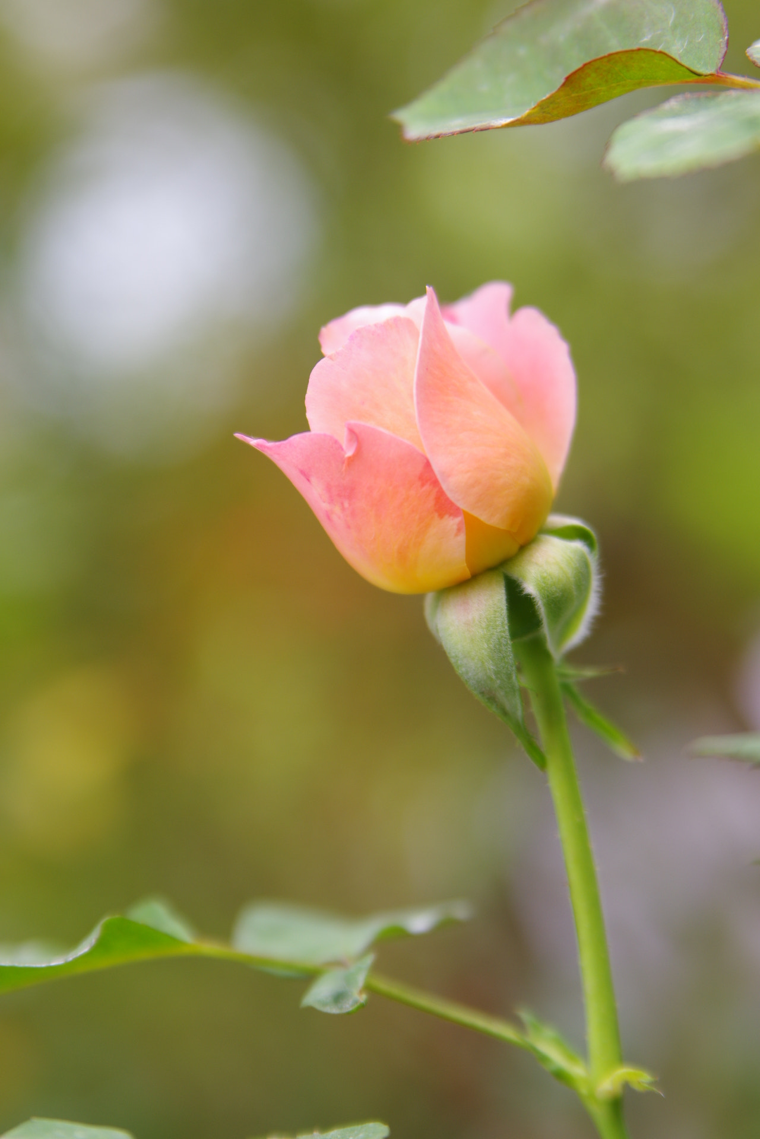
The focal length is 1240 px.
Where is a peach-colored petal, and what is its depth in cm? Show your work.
Position in the image: (477, 440)
Edge pixels: (428, 289), (529, 540)
Span in pixels = √((529 - 428)² + (540 - 289)²) = 271 px
Real span ≈ 2.9 cm
Distance = focal length × real span / span in pixels = 1240 × 2.9 / 271 = 13.3 cm
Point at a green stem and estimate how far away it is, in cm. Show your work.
Position in the image: (446, 1009)
Edge pixels: (366, 980), (524, 1039)
Span in pixels = √((524 - 366)² + (1039 - 980)²) = 169 px
Real span ≈ 2.1 cm
Distance = focal length × real span / span in pixels = 1240 × 2.1 / 169 = 15.4 cm
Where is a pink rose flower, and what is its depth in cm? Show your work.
Position in the image: (432, 436)
Edge pixels: (348, 559), (521, 309)
Span in pixels = √((521 - 348)² + (559 - 309)²) = 304 px
Real span ≈ 3.3 cm
Distance = focal length × real span / span in pixels = 1240 × 3.3 / 304 = 13.5 cm
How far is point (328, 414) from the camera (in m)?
0.137
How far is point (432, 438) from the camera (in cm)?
13.2
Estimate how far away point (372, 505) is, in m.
0.134
